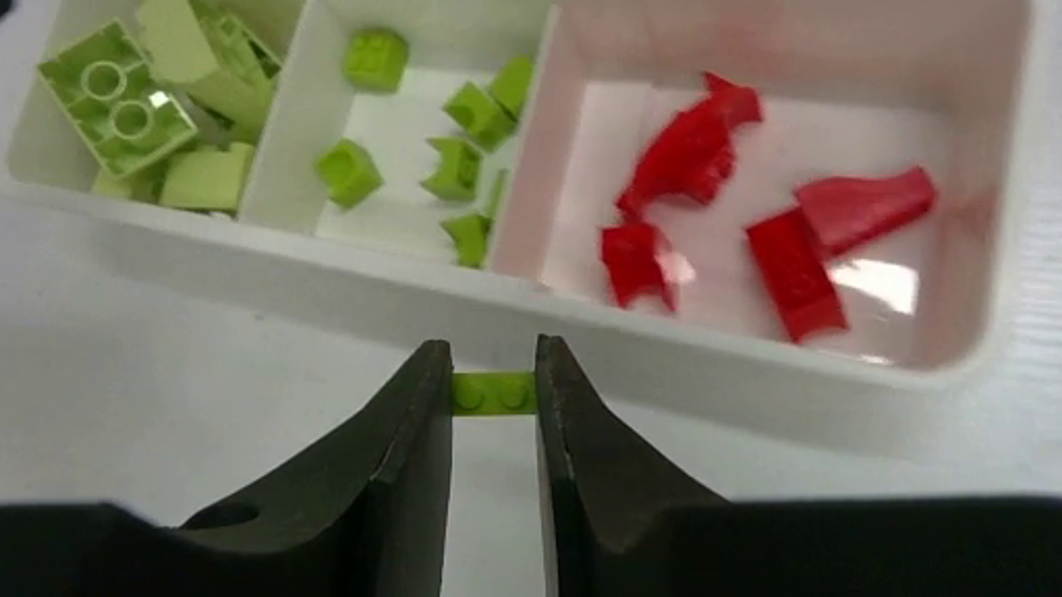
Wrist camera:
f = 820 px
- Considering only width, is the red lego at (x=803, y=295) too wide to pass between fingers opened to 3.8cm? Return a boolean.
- false
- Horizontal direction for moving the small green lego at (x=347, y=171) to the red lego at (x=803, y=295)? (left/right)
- right
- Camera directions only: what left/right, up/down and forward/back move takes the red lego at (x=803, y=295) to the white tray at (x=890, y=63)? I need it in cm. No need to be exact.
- 3cm right / 6cm up / 1cm forward
